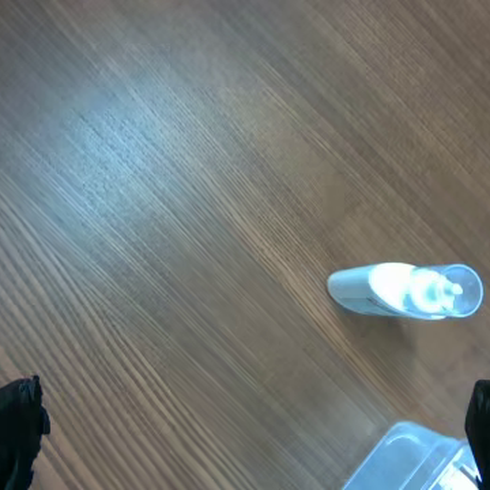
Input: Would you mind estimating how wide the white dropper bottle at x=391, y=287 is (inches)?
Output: 1.3 in wide.
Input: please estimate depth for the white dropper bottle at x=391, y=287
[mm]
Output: The depth is 282 mm.
